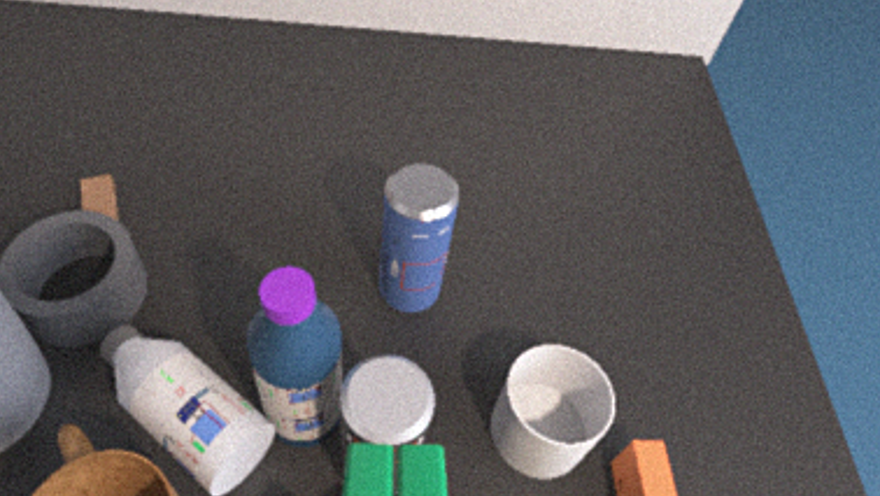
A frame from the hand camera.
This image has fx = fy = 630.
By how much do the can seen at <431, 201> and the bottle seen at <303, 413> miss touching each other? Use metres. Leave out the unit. 0.08
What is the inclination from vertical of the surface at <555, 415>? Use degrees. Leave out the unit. 90
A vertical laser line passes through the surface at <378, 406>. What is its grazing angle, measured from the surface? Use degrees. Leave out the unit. 90
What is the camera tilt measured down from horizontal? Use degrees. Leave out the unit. 53
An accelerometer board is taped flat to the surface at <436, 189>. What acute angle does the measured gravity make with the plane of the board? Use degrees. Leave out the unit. 89
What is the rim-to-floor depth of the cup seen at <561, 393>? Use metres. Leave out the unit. 0.06
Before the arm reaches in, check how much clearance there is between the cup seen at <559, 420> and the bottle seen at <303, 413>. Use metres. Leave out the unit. 0.11
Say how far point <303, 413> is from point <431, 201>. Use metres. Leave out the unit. 0.17
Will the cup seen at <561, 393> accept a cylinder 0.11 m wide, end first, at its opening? no
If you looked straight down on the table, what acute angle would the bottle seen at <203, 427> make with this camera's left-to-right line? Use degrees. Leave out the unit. 36
